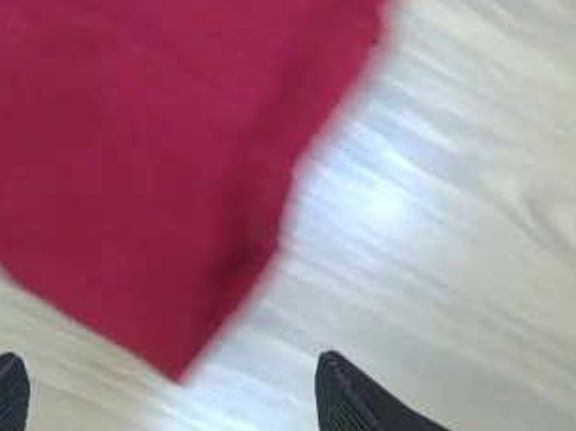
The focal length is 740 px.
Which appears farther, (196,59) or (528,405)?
(528,405)

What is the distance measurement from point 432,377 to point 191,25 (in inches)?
5.65

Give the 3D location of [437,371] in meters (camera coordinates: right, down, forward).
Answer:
(0.051, 0.054, 0.260)

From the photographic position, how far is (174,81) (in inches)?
7.85

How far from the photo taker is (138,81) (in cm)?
19.3

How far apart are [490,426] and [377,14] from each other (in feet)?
0.479

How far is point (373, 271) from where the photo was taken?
9.92 inches

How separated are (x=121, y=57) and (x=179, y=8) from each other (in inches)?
0.87

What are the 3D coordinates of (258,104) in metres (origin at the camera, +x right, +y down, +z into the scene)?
(-0.008, -0.029, 0.198)

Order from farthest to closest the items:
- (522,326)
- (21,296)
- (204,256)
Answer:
1. (522,326)
2. (21,296)
3. (204,256)

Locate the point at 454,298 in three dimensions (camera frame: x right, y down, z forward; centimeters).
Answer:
(5.6, 2.8, 25.7)

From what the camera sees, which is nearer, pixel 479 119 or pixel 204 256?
pixel 204 256

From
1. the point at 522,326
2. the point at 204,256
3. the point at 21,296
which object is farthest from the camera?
the point at 522,326

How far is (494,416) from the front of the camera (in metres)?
0.265

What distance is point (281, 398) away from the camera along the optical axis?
0.253 m

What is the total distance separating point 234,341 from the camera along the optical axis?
249 millimetres

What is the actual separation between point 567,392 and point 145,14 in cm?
19.1

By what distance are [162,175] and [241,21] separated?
4.7 cm

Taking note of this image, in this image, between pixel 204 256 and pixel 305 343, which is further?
pixel 305 343

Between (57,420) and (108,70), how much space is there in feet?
0.410

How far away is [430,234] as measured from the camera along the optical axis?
25.3 centimetres

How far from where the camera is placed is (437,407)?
10.29 inches

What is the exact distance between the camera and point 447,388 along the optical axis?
26.1 centimetres
